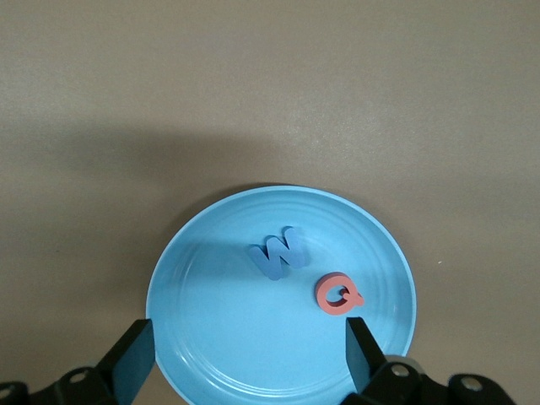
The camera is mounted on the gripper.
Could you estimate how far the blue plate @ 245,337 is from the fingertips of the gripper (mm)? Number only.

108

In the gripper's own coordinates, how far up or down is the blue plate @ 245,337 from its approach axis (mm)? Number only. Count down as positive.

58

